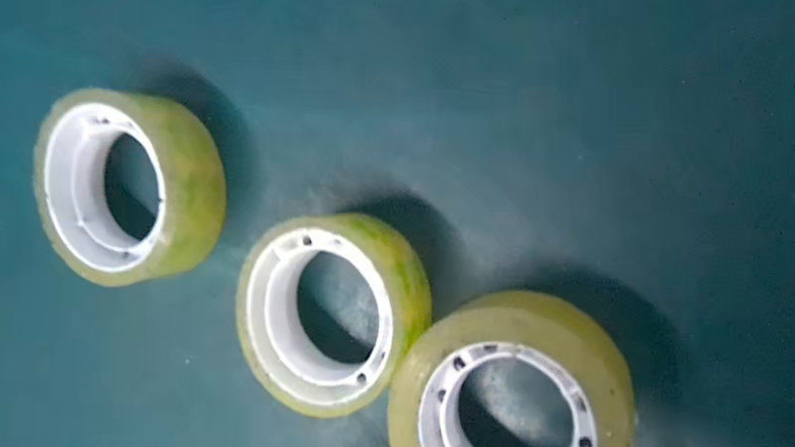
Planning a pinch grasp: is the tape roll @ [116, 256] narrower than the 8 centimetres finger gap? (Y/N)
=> Y
